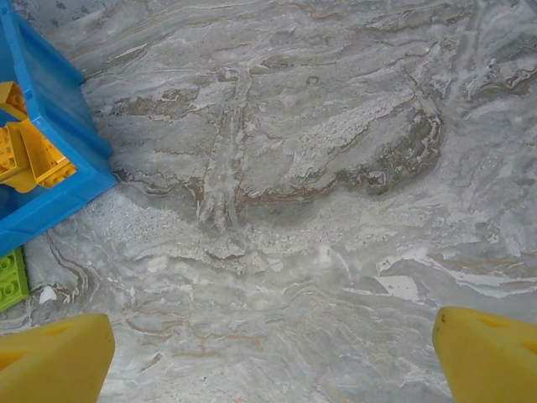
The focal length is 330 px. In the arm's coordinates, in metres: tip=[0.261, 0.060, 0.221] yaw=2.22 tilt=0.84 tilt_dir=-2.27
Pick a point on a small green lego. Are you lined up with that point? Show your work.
Small green lego: at (13, 283)
Spot straight below the gripper: (331, 327)
Offset right in the picture ≈ -0.338 m
Offset up in the picture ≈ 0.052 m
Picture right, in the arm's axes = (cos(yaw), sin(yaw)) = (cos(2.22), sin(2.22)) = (-0.605, 0.797)
Picture up, in the arm's axes = (-sin(yaw), cos(yaw)) = (-0.797, -0.605)
Move = offset right × picture right + offset up × picture up = -0.338 × (-0.605, 0.797) + 0.052 × (-0.797, -0.605) = (0.163, -0.301) m
Target = tip + move = (0.261, 0.060) + (0.163, -0.301) = (0.424, -0.241) m
Distance to move = √(0.163² + (-0.301)²) = 0.342 m
Lined up (within 0.02 m)? 0.342 ≥ 0.02, so no
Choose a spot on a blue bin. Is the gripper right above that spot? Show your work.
Blue bin: at (49, 81)
Spot straight below the gripper: (331, 327)
Offset right in the picture ≈ -0.281 m
Offset up in the picture ≈ 0.261 m
Picture right, in the arm's axes = (cos(yaw), sin(yaw)) = (cos(2.22), sin(2.22)) = (-0.605, 0.797)
Picture up, in the arm's axes = (-sin(yaw), cos(yaw)) = (-0.797, -0.605)
Move = offset right × picture right + offset up × picture up = -0.281 × (-0.605, 0.797) + 0.261 × (-0.797, -0.605) = (-0.038, -0.382) m
Target = tip + move = (0.261, 0.060) + (-0.038, -0.382) = (0.223, -0.322) m
Distance to move = √((-0.038)² + (-0.382)²) = 0.384 m
Lined up (within 0.02 m)? 0.384 ≥ 0.02, so no
